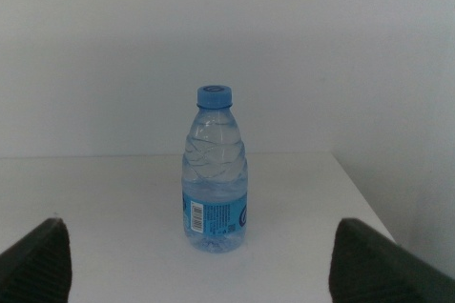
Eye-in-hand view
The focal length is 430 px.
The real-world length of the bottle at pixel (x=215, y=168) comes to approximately 16.2 centimeters.
